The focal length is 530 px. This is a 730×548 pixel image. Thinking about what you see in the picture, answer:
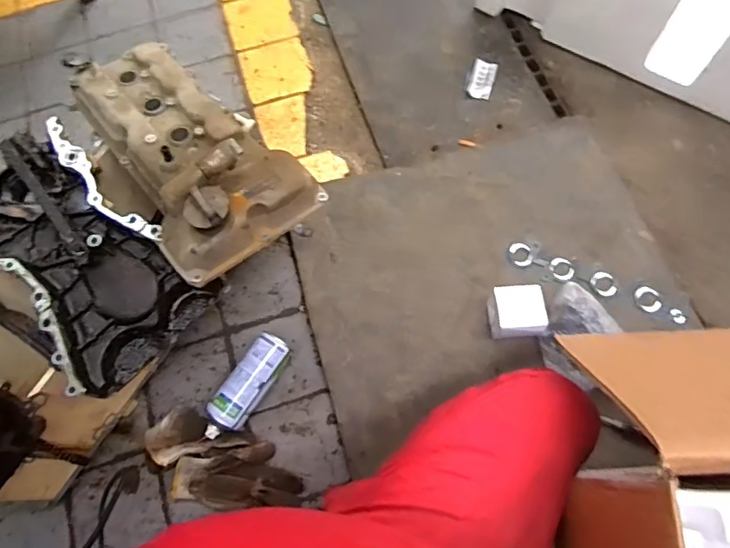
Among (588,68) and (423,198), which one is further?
(588,68)

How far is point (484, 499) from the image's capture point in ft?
1.806

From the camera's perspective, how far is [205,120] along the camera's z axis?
739 millimetres

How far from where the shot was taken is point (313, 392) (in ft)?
2.988

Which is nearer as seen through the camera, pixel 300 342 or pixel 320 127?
pixel 300 342

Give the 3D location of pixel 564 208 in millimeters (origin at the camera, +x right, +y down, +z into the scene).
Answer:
(376, -123, 1005)

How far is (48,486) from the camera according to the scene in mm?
815

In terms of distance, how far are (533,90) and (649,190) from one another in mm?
319

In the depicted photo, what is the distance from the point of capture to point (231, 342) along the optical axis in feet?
3.124

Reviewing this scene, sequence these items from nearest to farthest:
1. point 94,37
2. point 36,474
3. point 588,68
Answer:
point 36,474 < point 588,68 < point 94,37

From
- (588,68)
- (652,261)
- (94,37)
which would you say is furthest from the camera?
(94,37)

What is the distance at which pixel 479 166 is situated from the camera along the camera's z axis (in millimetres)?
1063

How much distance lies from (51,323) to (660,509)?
70.1cm

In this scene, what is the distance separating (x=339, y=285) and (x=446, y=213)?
0.244 meters

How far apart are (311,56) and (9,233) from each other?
71.3 cm

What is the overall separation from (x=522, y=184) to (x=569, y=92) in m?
0.257

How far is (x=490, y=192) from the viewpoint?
3.383ft

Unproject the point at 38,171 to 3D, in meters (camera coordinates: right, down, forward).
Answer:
(-0.459, -0.145, 0.751)

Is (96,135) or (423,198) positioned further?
(423,198)

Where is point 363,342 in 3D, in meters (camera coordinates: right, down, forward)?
(-0.002, 0.119, 0.918)

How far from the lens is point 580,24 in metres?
1.084

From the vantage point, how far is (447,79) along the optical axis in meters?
1.162

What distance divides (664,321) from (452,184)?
447 mm
